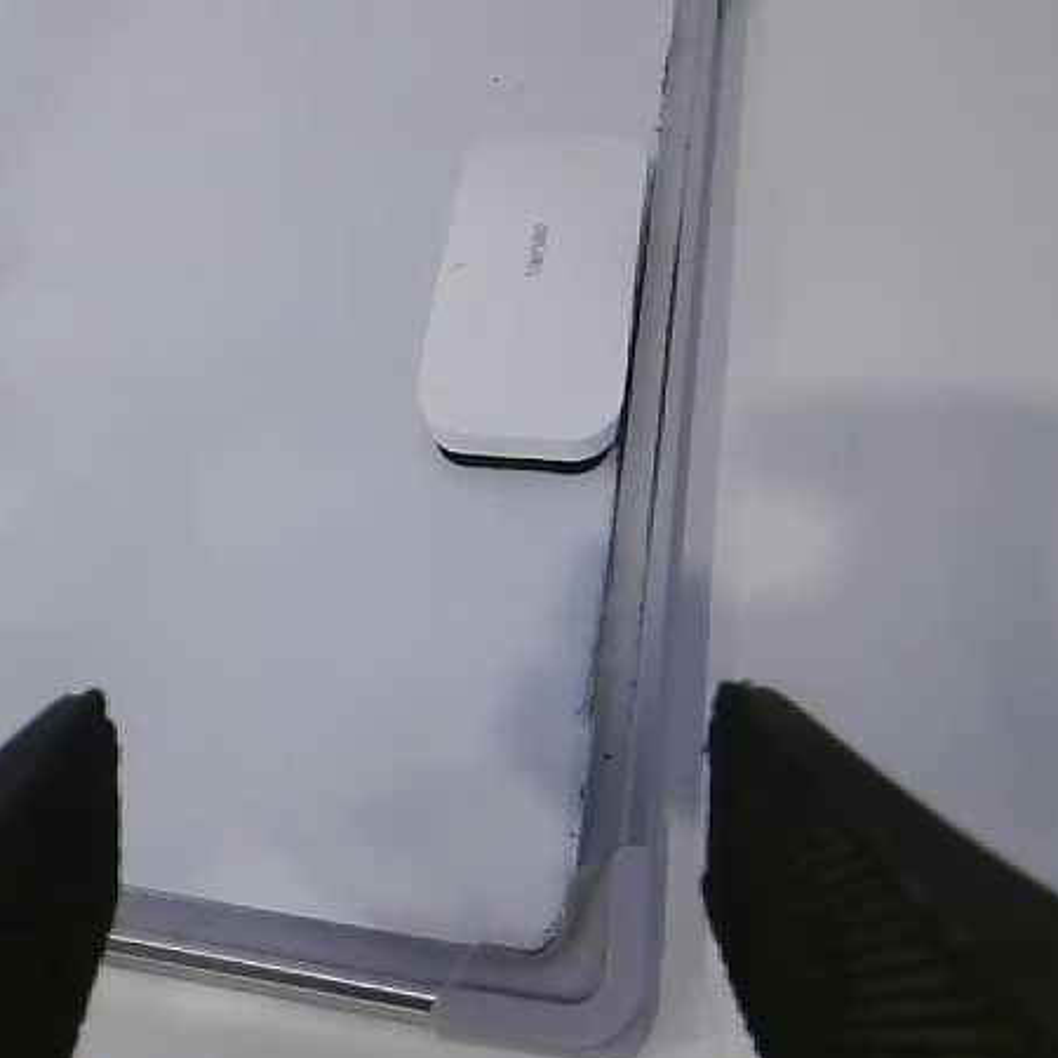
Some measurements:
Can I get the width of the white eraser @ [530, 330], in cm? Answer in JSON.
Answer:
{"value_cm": 6.4}
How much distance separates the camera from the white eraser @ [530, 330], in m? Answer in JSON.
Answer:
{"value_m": 0.368}
